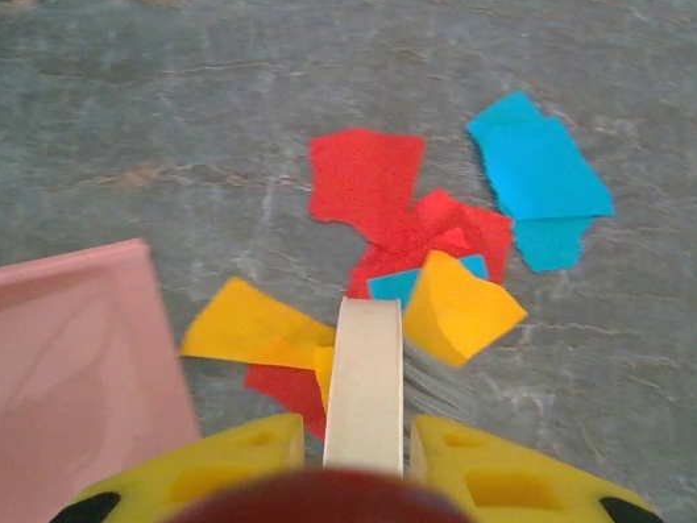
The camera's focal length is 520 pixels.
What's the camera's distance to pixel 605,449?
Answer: Pixel 605,449 sits about 0.233 m away.
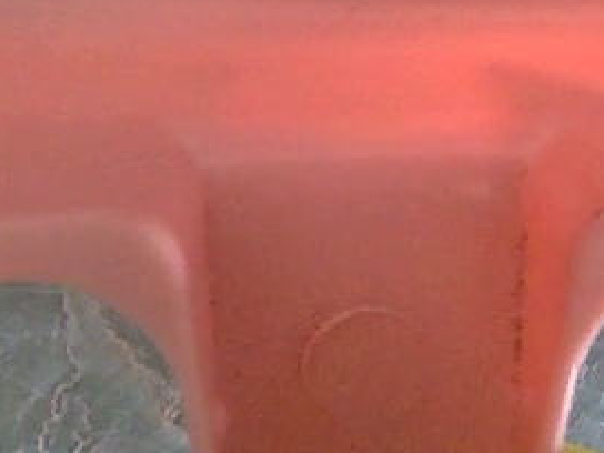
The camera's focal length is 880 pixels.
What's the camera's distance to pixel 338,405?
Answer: Pixel 338,405 sits about 0.064 m away.
